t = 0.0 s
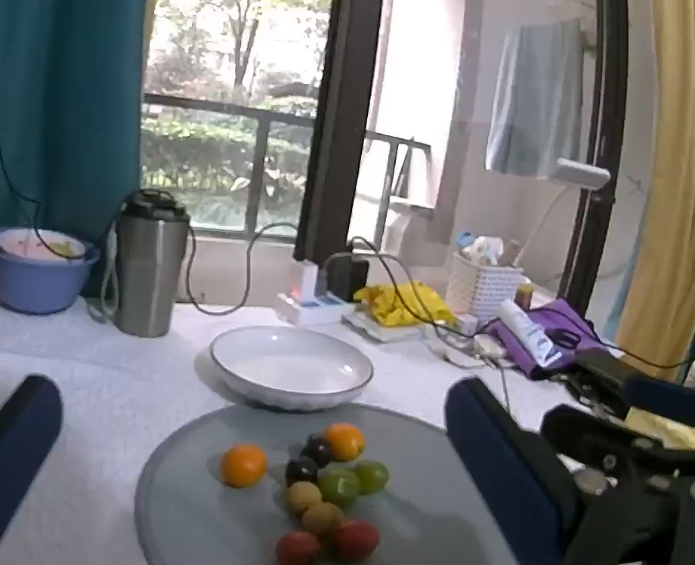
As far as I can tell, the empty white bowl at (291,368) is 520 mm from the camera.
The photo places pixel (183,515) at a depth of 273 mm.
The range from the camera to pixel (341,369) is 534 mm.
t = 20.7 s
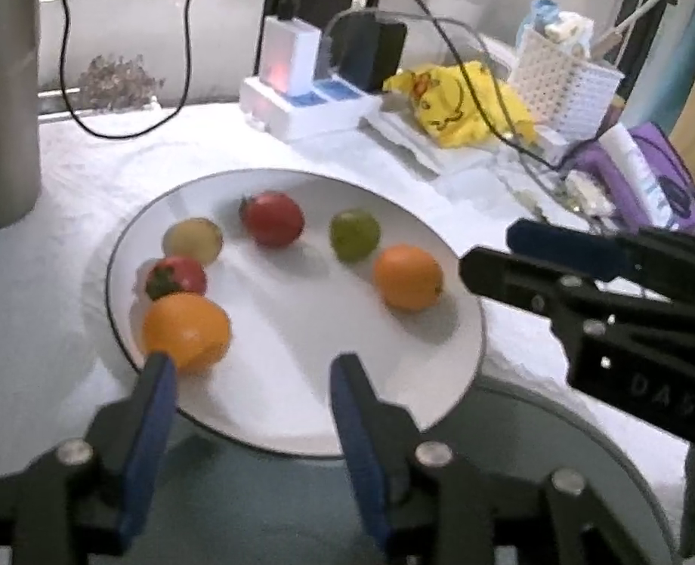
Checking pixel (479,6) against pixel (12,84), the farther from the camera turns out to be pixel (479,6).
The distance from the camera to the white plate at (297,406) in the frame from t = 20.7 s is 191 mm.
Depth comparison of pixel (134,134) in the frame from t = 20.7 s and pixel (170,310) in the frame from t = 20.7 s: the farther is pixel (134,134) in the frame from t = 20.7 s.
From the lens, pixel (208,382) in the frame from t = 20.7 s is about 182 mm away.
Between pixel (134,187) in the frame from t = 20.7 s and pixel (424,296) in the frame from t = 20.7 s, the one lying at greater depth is pixel (134,187) in the frame from t = 20.7 s.
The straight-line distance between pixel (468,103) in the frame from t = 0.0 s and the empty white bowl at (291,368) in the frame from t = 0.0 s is 717 mm.
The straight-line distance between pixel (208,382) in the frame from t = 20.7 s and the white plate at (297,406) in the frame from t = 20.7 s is 39 mm.
